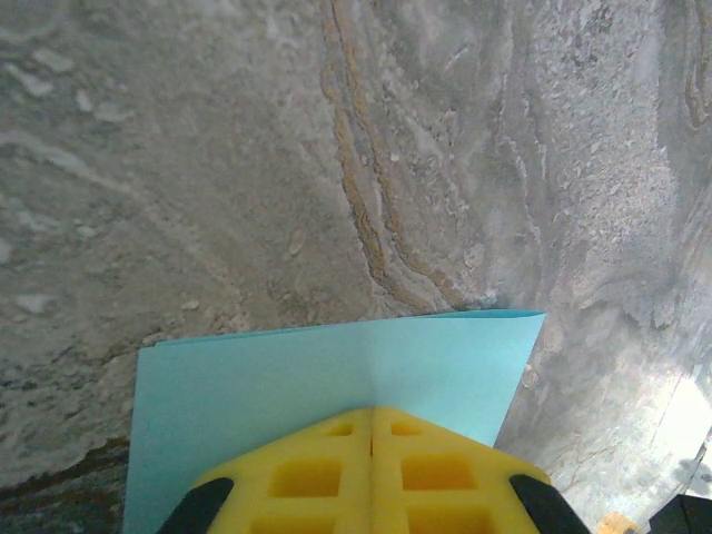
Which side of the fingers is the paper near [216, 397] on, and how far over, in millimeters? Roughly 23 millimeters left for the paper near [216, 397].
